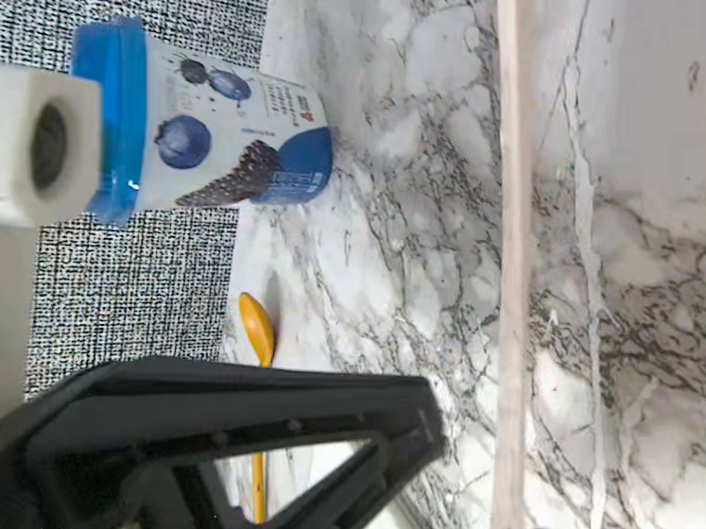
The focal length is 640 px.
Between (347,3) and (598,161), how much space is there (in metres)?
0.218

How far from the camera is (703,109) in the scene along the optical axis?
0.138 metres

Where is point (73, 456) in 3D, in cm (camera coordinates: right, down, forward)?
(-5.2, 3.5, 14.8)

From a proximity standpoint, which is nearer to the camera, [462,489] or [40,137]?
[40,137]

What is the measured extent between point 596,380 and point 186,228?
480 mm

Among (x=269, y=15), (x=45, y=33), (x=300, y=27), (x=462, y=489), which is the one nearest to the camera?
(x=462, y=489)

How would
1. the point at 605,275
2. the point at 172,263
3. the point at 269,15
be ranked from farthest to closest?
the point at 172,263, the point at 269,15, the point at 605,275

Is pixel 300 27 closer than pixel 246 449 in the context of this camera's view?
No

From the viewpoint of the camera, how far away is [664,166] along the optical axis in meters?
0.149

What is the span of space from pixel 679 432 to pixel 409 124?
17.5 centimetres

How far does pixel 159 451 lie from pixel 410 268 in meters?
0.140

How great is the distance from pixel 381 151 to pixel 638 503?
0.193m

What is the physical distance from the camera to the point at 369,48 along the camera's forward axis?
32.1 centimetres

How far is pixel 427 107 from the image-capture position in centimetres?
26.5

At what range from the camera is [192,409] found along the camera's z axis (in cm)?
15.6

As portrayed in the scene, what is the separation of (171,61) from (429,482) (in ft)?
0.723

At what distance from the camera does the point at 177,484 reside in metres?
0.163

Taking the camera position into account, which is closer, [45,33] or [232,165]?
[232,165]

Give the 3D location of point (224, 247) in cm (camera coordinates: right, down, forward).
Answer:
(-10.6, -1.6, 62.0)

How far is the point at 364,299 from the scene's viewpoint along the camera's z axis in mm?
318

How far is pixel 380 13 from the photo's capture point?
0.309m

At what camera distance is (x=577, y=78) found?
0.180m

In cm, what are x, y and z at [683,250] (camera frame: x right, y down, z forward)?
(8.2, -0.3, 14.3)
